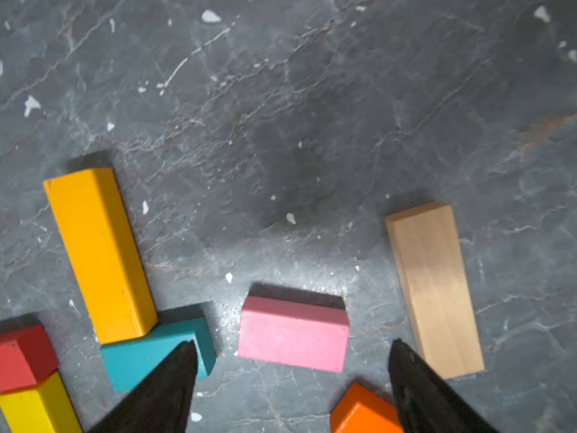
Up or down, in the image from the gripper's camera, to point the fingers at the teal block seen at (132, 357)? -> Down.
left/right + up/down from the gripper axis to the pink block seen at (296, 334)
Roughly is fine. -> Left 3mm; down 32mm.
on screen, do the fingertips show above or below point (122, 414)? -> Above.
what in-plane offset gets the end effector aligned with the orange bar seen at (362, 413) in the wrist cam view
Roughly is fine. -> Right 36mm; down 78mm.
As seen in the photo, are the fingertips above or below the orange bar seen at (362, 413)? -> Above.
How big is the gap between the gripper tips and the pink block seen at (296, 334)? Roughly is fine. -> 46mm.
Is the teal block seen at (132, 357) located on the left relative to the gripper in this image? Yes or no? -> Yes.
